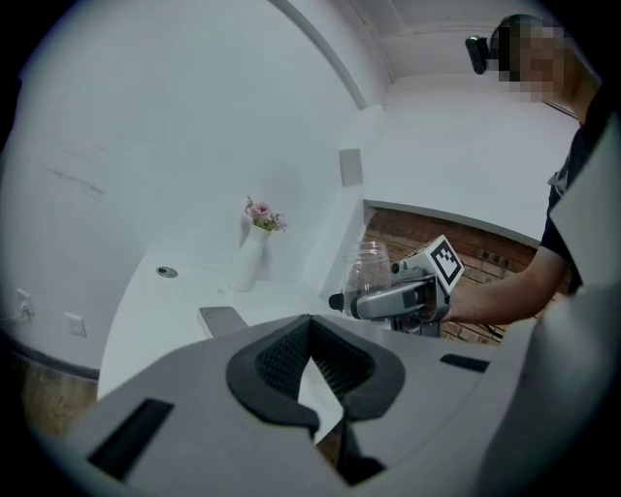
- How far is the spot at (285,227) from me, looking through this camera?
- about 21.2 in
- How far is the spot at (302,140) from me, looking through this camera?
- about 24.6 in
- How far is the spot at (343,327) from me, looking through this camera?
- about 3.2 in
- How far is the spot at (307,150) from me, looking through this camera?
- about 26.2 in
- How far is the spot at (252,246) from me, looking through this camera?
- about 19.1 in
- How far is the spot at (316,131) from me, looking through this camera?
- about 26.1 in
